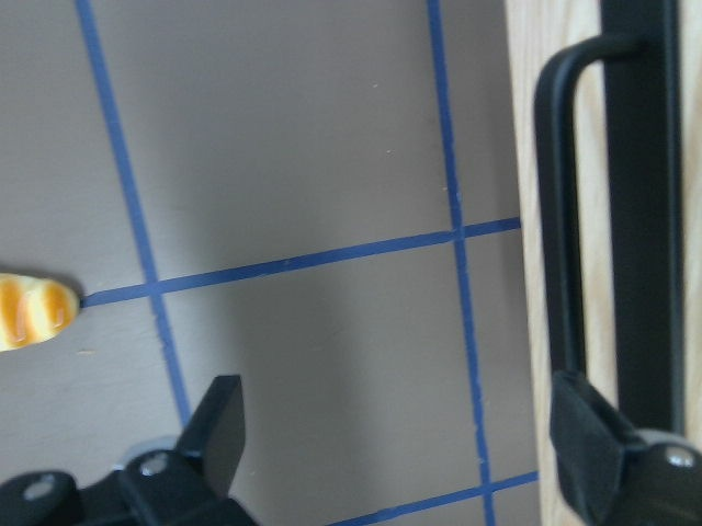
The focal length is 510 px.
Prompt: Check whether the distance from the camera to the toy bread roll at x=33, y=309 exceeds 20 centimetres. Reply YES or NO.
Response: YES

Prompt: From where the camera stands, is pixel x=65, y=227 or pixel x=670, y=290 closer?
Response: pixel x=670, y=290

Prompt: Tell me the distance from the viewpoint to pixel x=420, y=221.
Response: 41.0 centimetres

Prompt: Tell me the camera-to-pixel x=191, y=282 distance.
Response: 38.7 centimetres

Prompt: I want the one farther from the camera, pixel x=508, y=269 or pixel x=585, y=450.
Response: pixel x=508, y=269

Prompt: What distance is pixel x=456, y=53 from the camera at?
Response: 39.0 centimetres

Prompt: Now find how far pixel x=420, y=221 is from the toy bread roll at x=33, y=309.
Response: 28.4 centimetres

